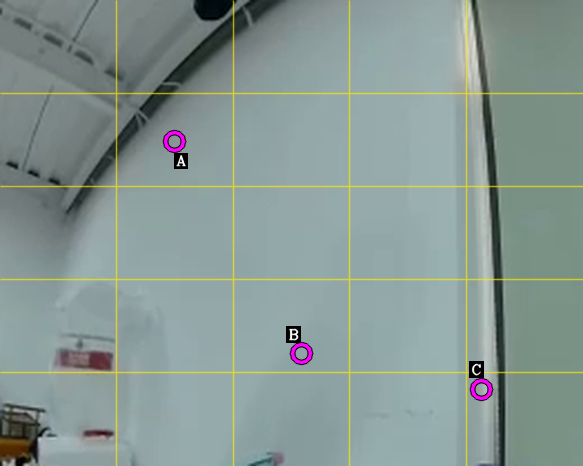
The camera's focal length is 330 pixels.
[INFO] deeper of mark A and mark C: mark A
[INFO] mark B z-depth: 57.5 cm
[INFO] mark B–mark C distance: 31.4 cm
